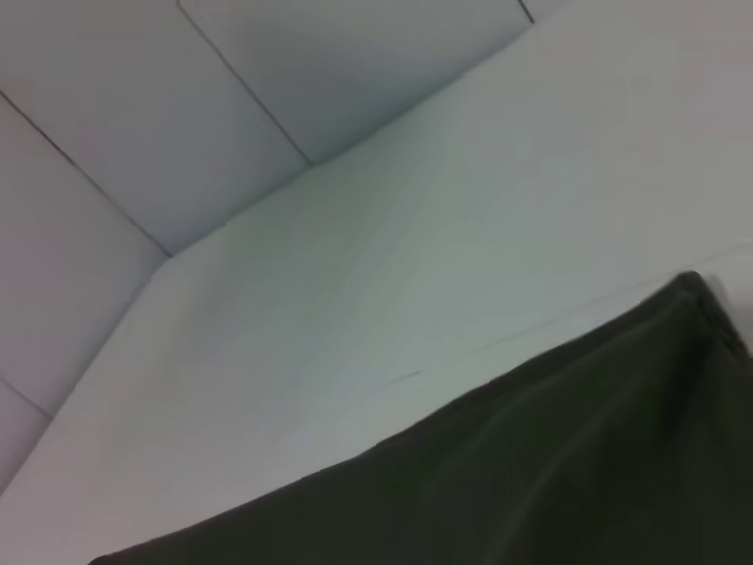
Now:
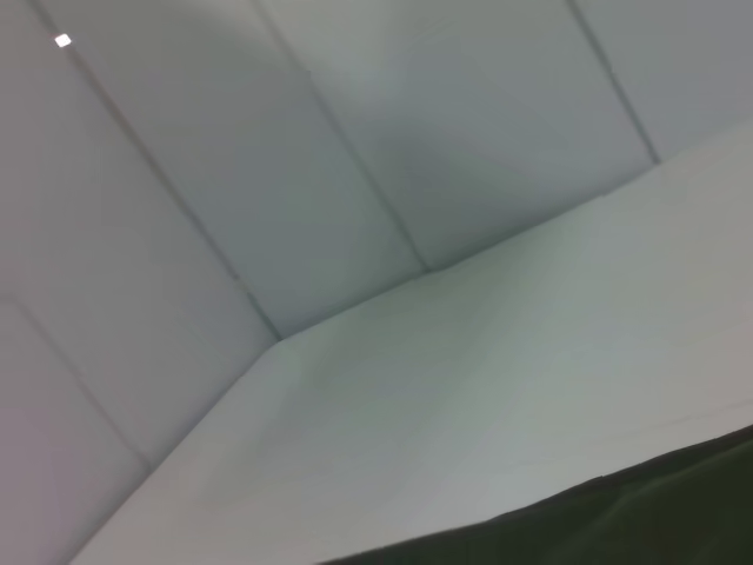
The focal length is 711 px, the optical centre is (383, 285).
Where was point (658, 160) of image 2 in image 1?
[533, 20]
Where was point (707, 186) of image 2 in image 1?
[580, 47]
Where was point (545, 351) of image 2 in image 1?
[431, 249]
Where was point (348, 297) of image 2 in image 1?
[234, 204]
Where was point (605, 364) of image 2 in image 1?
[489, 259]
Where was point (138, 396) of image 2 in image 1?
[21, 343]
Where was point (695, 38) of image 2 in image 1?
out of view
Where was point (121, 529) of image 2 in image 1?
[28, 484]
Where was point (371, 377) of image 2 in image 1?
[263, 293]
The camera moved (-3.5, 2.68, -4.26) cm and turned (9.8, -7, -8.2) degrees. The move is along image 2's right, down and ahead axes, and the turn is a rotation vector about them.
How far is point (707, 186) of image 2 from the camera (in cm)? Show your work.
In image 1: (580, 47)
Lens distortion: small
With the camera's turn undone = (580, 47) rotated by (-9.8, 7, 8.2) degrees = (692, 205)
Shift in y = 205 - 186 = 19 px
Pixels from centre = 205 - 285 = -80 px
Depth = (focal length × move down - pixels from centre × move ahead) / shift = (711 × 2.68 - (-80) × (-4.26)) / 19 = (1905.48 - 340.8) / 19 = 1564.68 / 19 = 82.4 cm
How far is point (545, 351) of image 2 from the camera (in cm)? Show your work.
In image 1: (431, 249)
Lens distortion: small
With the camera's turn undone = (431, 249) rotated by (-9.8, 7, 8.2) degrees = (516, 385)
Shift in y = 385 - 351 = 34 px
Pixels from centre = 385 - 285 = 100 px
Depth = (focal length × move down - pixels from centre × move ahead) / shift = (711 × 2.68 - 100 × (-4.26)) / 34 = (1905.48 - (-426)) / 34 = 2331.48 / 34 = 68.6 cm
